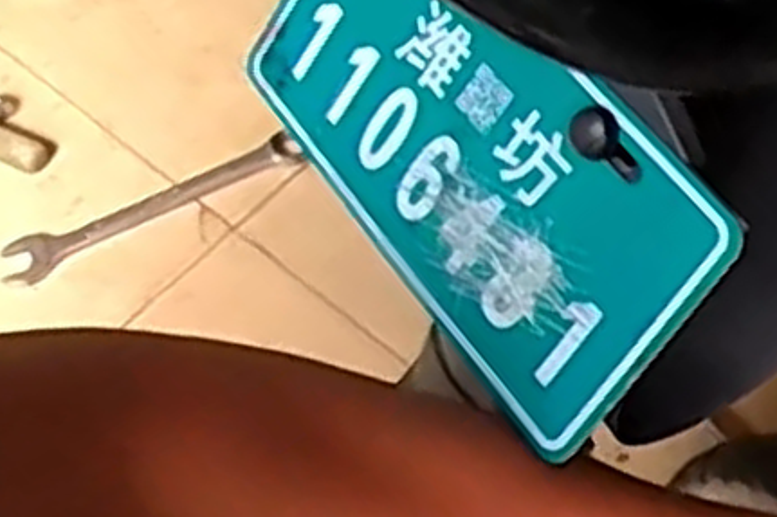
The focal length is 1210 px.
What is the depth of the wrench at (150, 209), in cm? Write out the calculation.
Edges: (5, 276), (295, 143)
Actual span parallel to the image plane ≈ 24.5 cm
Apparent span = √((295 − 5)² + (276 − 143)²) = 319 px
Depth = focal length × actual span ÷ apparent span = 1210 × 24.5 ÷ 319 = 92.9 cm
